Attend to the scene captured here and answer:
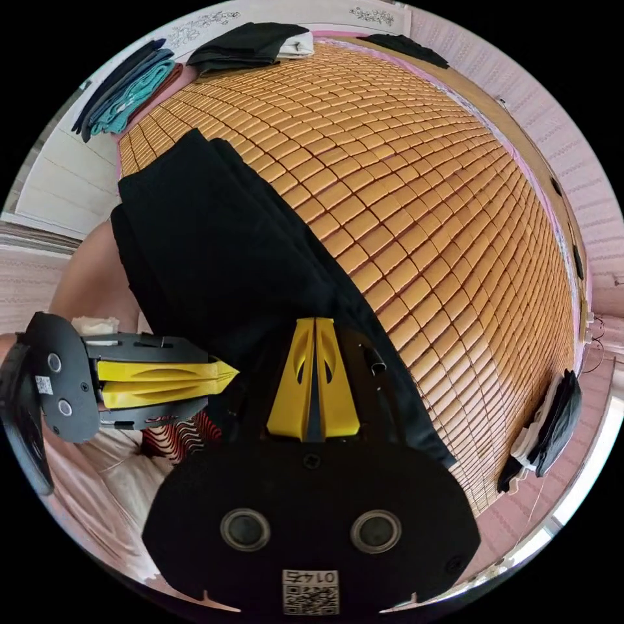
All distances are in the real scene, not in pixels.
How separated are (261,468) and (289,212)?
221mm

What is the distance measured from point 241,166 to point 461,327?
14.32 inches

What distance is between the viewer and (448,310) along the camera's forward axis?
7.85 inches

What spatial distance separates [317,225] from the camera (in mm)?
194

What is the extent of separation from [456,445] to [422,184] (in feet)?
1.372

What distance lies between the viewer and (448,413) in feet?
0.672

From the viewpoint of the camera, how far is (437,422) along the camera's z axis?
20.5 centimetres

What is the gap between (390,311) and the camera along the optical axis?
0.651ft

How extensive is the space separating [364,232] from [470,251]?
170 millimetres

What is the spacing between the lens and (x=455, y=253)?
0.198 metres

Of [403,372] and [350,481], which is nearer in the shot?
[350,481]

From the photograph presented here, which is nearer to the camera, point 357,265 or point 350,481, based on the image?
point 350,481

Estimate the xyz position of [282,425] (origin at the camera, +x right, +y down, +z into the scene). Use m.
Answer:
(-0.011, 0.039, 0.060)

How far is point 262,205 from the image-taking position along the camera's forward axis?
18.1 centimetres

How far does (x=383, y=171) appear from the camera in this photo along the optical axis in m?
0.193

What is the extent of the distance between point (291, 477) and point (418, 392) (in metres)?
0.221

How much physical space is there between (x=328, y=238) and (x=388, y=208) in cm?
9.0

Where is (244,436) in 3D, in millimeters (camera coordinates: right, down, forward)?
(-25, 42, 55)

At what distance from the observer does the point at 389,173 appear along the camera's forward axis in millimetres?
194

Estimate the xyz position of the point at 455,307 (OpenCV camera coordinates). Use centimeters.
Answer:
(18.7, -1.5, 19.9)
